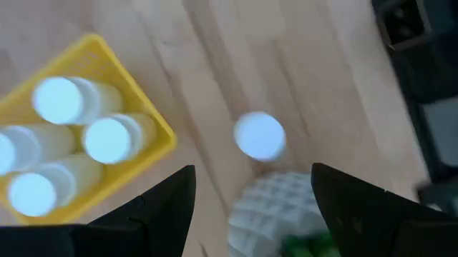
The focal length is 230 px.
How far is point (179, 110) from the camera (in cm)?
24.5
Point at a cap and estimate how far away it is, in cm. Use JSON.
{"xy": [260, 136], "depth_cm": 18.1}
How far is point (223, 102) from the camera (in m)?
0.25
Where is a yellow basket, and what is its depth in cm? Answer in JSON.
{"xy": [88, 61], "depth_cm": 20.1}
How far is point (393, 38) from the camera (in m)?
0.23
